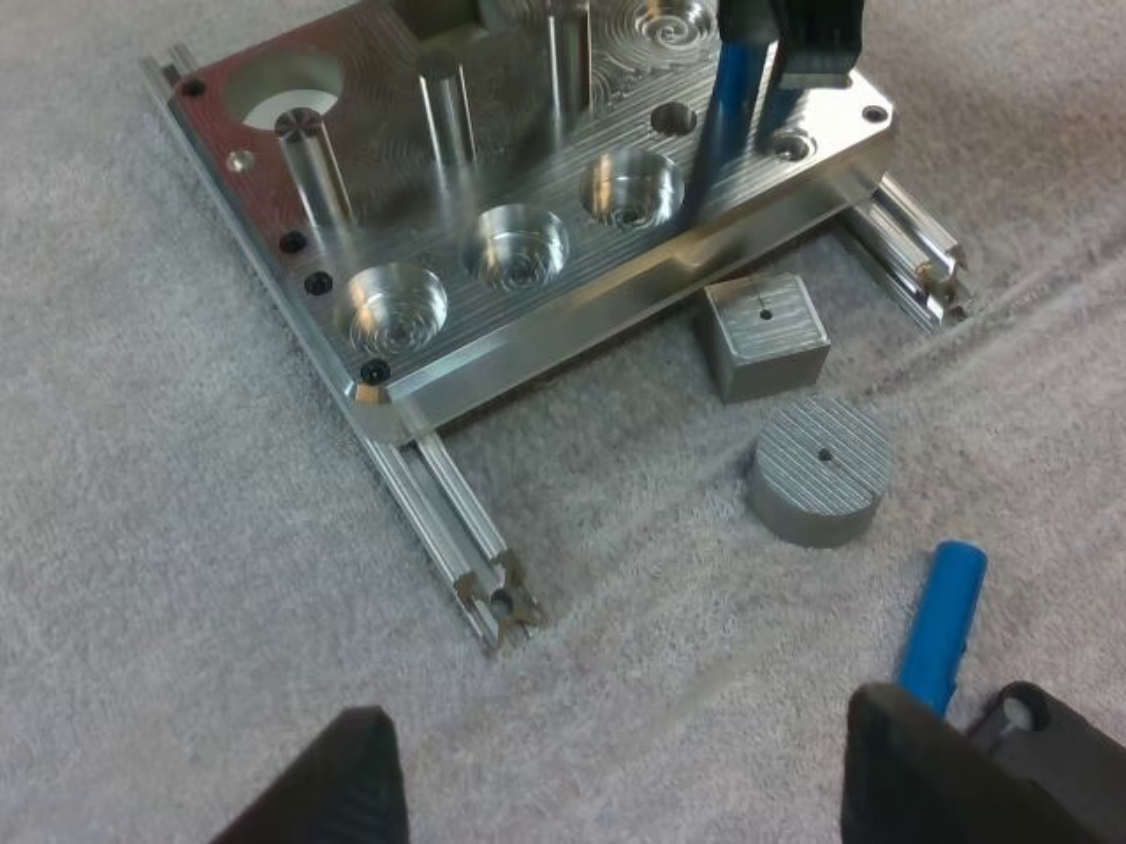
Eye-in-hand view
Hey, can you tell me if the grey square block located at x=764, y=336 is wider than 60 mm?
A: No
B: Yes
A
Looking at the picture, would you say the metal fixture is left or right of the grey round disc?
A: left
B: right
A
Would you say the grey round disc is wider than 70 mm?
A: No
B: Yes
A
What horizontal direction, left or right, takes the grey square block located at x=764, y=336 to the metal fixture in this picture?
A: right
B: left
B
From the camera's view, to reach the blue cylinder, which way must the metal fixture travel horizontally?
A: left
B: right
B
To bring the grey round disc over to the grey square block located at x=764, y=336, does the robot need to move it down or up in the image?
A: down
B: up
B
